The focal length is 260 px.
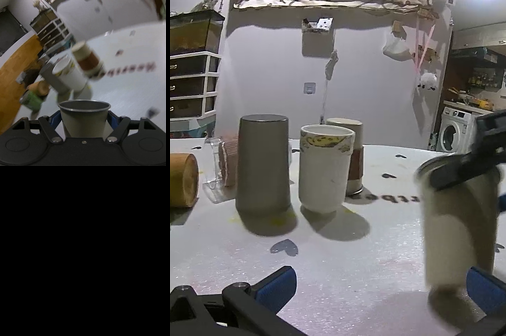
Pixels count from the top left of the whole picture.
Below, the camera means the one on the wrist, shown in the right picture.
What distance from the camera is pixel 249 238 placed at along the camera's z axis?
10.40 inches

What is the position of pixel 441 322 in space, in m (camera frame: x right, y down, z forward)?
(0.078, 0.121, 0.168)

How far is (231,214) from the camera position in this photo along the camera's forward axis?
0.307m

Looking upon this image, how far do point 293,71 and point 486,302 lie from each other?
127.6 centimetres

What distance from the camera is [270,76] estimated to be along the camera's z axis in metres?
1.211

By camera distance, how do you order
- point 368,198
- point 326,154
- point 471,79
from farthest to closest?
point 471,79 → point 368,198 → point 326,154

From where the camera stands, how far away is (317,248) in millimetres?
259

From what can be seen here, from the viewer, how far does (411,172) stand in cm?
53.3

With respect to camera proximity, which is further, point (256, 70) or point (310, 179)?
point (256, 70)

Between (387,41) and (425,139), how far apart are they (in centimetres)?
57.0

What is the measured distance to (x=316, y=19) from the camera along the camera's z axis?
112.6 cm

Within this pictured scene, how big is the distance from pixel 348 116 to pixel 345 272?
1.142m

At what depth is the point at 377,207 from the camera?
1.182 feet

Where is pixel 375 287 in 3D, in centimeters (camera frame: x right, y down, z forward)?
(3.0, 10.3, 20.9)

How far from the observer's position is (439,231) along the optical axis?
174 millimetres

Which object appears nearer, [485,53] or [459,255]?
[459,255]

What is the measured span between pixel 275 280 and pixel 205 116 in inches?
45.76
